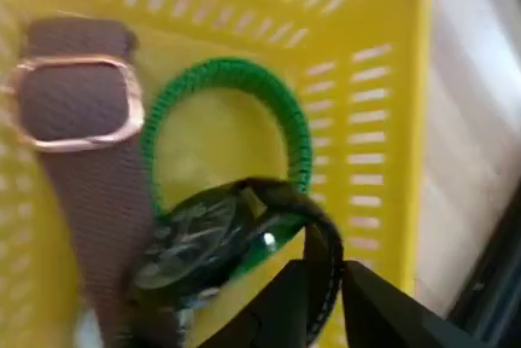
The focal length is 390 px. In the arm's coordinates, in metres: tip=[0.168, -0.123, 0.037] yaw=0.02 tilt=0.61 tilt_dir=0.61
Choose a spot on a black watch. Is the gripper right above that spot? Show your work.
Black watch: pixel (209, 237)
Spot straight below the gripper: (325, 276)
Offset right in the picture ≈ -0.033 m
Offset up in the picture ≈ 0.013 m
Picture right, in the arm's axes = (cos(yaw), sin(yaw)) = (cos(0.02), sin(0.02)) = (1.000, 0.020)
Picture up, in the arm's axes = (-sin(yaw), cos(yaw)) = (-0.020, 1.000)
Move = offset right * picture right + offset up * picture up = -0.033 * (1.000, 0.020) + 0.013 * (-0.020, 1.000) = (-0.033, 0.012) m
Target = tip + move = (0.168, -0.123) + (-0.033, 0.012) = (0.135, -0.111) m
Length of the move = sqrt((-0.033)^2 + 0.012^2) = 0.035 m
Lined up (within 0.02 m)? 0.035 >= 0.02, so no
